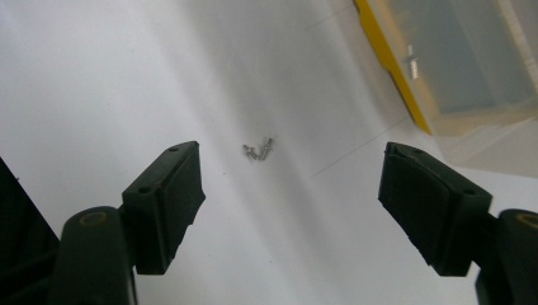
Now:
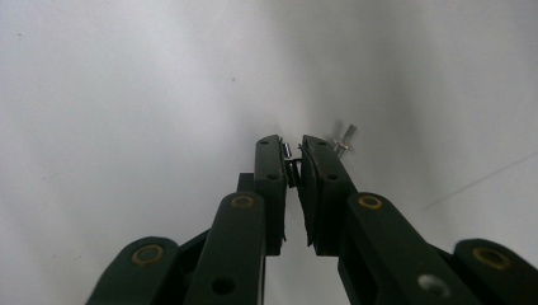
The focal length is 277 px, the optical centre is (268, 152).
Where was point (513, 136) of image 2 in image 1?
[350, 139]
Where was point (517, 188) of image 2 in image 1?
[356, 164]
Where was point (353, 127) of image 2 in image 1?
[271, 139]
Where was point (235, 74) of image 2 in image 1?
[214, 117]
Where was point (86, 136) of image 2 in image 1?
[141, 151]
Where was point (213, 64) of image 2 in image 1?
[203, 113]
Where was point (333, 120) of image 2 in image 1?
[263, 136]
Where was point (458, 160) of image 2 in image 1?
[326, 152]
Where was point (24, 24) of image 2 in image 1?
[111, 99]
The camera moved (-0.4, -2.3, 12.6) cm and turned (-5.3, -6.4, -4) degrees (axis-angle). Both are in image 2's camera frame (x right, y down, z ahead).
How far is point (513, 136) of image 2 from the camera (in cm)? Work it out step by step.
In image 1: (350, 139)
Lens distortion: small
Without the rotation = (350, 139) rotated by (5.3, 6.4, 4) degrees = (387, 119)
Shift in x = 387 - 513 = -126 px
Pixels from centre = 387 - 268 = 119 px
Depth = (focal length × move right - pixels from centre × move ahead) / shift = (277 × (-0.4) - 119 × 12.6) / (-126) = (-110.8 - 1499.4) / (-126) = -1610.2 / (-126) = 12.8 cm
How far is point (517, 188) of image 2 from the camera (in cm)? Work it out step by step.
In image 1: (356, 164)
Lens distortion: small
Without the rotation = (356, 164) rotated by (5.3, 6.4, 4) degrees = (391, 146)
Shift in x = 391 - 517 = -126 px
Pixels from centre = 391 - 268 = 123 px
Depth = (focal length × move right - pixels from centre × move ahead) / shift = (277 × (-0.4) - 123 × 12.6) / (-126) = (-110.8 - 1549.8) / (-126) = -1660.6 / (-126) = 13.2 cm
